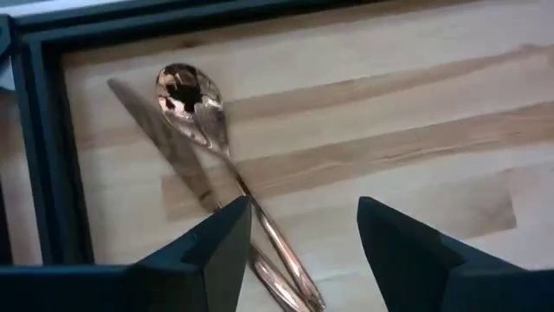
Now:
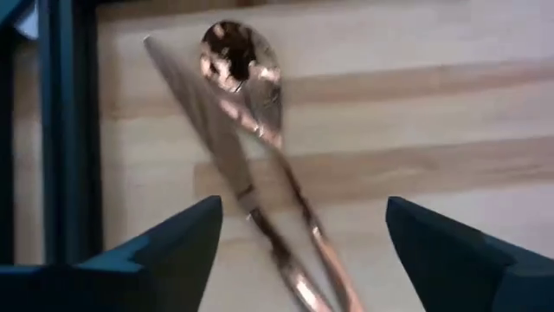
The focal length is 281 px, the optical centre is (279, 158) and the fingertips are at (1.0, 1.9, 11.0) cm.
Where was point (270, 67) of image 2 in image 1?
[212, 96]
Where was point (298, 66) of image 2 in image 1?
[234, 90]
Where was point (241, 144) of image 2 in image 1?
[198, 158]
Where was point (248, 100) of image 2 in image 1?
[198, 122]
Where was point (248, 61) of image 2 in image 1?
[196, 94]
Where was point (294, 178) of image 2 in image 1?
[243, 180]
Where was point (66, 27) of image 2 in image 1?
[39, 77]
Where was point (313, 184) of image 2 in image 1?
[257, 181]
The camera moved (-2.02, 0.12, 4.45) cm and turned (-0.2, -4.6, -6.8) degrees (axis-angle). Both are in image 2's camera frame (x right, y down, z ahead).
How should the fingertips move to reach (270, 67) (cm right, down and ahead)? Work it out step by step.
In image 1: (212, 96)
Lens distortion: small
With the camera's turn undone = (212, 96) rotated by (0.2, 4.6, 6.8) degrees = (243, 90)
Disparity in x = 243 - 270 = -27 px
Pixels from centre = 243 - 279 = -36 px
Depth = (focal length · move right - pixels from centre · move ahead) / disparity = (281 · (-2.02) - (-36) · 4.45) / (-27) = (-567.62 - (-160.2)) / (-27) = -407.42 / (-27) = 15.1 cm
Right of the camera = (x - centre x) · depth / focal length = (270 - 279) · 15.1 / 281 = -0.5 cm
Down from the camera = (y - centre y) · depth / focal length = (67 - 158) · 15.1 / 281 = -4.9 cm
Offset = (right, down, depth) - fingertips = (-0.5, -4.9, 15.1) - (1.0, 1.9, 11.0) = (-1.5, -6.8, 4.1) cm
Between the fingers? no
